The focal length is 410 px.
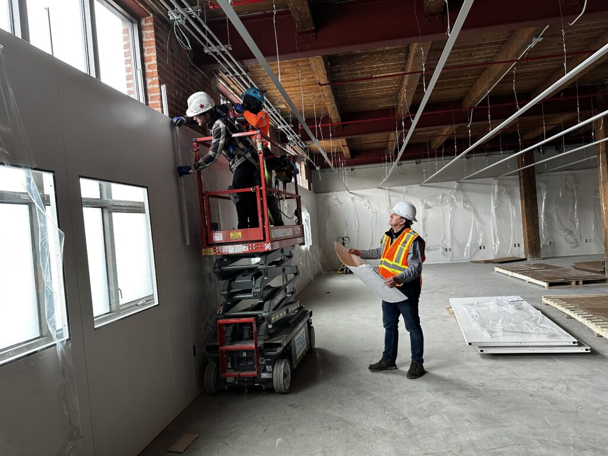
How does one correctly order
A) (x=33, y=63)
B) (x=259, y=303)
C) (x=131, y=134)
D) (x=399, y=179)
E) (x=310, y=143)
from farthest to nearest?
(x=399, y=179) > (x=310, y=143) > (x=259, y=303) > (x=131, y=134) > (x=33, y=63)

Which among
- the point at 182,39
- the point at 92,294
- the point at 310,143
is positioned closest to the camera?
the point at 92,294

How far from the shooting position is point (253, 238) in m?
4.04

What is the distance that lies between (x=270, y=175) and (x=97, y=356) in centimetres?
263

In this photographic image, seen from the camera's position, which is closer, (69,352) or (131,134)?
(69,352)

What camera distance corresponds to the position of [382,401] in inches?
147

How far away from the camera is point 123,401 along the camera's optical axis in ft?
9.70

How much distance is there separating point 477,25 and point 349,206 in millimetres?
10620

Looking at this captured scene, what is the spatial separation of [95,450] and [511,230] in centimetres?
1455

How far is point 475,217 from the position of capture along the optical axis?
571 inches

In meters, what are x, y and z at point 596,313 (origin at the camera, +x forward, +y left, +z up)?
(5.13, -3.63, -1.06)

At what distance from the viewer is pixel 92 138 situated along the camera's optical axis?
9.48 feet

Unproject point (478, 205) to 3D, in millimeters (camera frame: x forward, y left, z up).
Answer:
(14500, -6111, 802)

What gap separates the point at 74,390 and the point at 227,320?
1684 millimetres

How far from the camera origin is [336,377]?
440 centimetres

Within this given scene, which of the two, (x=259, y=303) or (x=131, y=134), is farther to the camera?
(x=259, y=303)

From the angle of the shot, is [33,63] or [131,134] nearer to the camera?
[33,63]

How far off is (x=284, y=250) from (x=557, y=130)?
39.5ft

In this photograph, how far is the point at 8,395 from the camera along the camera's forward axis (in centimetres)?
204

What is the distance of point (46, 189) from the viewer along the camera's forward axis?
2.45 m

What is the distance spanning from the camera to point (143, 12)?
4.35 metres

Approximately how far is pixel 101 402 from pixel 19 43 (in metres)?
2.24

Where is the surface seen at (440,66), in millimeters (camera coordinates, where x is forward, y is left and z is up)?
(3684, -1219, 1441)
